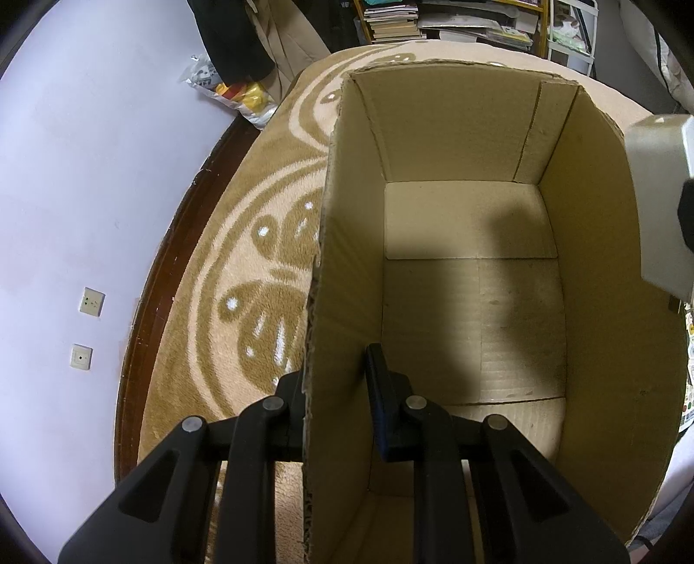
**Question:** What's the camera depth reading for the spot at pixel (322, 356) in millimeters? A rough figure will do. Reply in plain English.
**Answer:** The depth at the spot at pixel (322, 356) is 80 millimetres.

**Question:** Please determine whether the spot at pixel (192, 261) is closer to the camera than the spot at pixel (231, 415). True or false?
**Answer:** False.

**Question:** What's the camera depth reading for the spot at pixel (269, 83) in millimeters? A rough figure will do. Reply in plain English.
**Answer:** The range from the camera to the spot at pixel (269, 83) is 777 millimetres.

